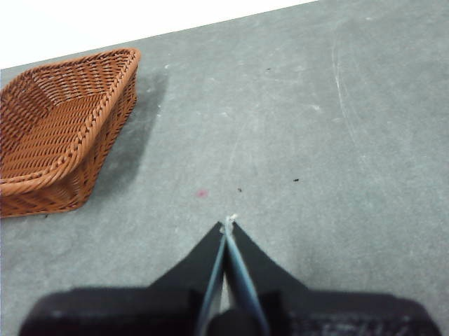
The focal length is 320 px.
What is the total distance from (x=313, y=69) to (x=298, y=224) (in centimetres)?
26.6

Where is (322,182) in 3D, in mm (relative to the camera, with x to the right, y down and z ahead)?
(82, 14, 281)

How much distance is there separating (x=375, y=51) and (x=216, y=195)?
31.9 cm

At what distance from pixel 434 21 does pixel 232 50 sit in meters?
0.31

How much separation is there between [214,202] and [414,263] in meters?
0.16

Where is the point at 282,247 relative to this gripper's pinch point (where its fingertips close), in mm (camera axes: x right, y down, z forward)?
(40, 35, 107)

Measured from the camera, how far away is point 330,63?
440 mm

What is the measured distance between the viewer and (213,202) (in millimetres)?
287

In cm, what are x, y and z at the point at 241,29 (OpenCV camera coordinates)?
(2.1, -26.8, 61.7)

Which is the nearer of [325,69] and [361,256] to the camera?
[361,256]

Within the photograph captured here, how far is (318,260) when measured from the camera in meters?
0.23

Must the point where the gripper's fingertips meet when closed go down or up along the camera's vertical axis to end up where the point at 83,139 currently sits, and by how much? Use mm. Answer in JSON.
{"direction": "up", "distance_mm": 51}

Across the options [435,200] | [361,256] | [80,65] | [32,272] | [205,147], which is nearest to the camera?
[361,256]

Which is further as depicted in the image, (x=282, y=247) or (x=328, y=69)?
(x=328, y=69)

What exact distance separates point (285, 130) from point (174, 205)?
0.485ft

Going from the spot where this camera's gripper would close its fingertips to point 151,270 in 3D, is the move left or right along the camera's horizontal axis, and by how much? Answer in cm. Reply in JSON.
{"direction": "left", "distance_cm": 6.0}

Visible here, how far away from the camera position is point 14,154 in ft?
1.32

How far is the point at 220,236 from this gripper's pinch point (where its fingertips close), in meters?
0.02

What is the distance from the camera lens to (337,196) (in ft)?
0.87

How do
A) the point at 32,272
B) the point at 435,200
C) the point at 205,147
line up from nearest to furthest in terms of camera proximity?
the point at 435,200, the point at 32,272, the point at 205,147

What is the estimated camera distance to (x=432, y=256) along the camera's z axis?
8.43 inches

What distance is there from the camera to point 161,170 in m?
0.34

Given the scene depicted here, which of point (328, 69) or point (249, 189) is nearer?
point (249, 189)

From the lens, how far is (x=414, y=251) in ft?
0.72

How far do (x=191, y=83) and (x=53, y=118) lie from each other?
0.675ft

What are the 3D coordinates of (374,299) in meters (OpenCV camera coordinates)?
(0.026, 0.024, 0.058)

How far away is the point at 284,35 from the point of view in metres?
0.55
